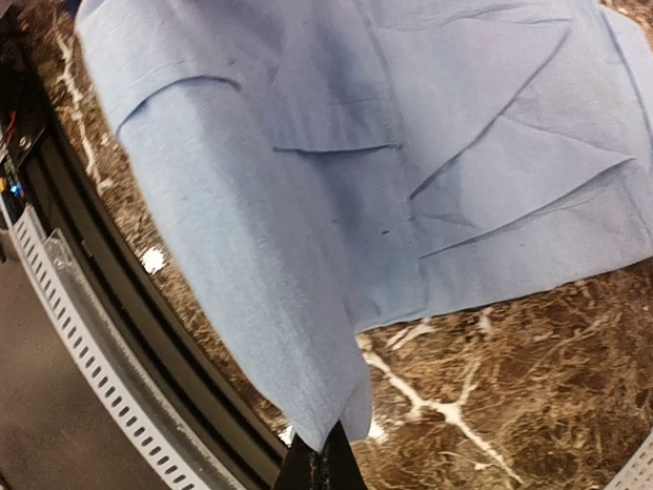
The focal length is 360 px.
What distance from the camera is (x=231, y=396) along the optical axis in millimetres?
248

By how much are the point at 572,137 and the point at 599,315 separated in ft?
0.437

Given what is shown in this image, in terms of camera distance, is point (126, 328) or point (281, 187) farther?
point (126, 328)

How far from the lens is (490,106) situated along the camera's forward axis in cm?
21.9

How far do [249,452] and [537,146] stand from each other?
0.310 meters

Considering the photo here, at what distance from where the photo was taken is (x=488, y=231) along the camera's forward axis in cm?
22.0

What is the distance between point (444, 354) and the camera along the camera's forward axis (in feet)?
0.751

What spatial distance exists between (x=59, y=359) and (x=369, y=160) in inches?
13.07

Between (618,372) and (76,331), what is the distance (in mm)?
464

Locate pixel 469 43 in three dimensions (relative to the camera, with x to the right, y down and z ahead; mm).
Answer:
(105, -147, 222)

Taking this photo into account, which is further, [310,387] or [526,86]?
[526,86]

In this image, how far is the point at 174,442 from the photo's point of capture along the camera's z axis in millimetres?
252

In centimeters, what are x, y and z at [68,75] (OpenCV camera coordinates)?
(-26.8, -17.8, 28.0)

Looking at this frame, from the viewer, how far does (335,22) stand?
229 mm

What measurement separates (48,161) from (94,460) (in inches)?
11.94

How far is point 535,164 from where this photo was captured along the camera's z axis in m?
0.215

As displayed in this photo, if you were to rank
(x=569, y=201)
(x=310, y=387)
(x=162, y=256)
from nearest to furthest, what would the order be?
(x=310, y=387) → (x=569, y=201) → (x=162, y=256)

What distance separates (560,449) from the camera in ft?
0.699

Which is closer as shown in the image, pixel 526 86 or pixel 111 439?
pixel 526 86

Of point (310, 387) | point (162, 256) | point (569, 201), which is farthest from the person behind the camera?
point (162, 256)

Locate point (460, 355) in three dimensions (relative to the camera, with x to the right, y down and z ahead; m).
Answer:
(0.092, 0.076, 0.228)

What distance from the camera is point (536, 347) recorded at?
0.721 ft

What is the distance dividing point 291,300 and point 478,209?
0.176 meters
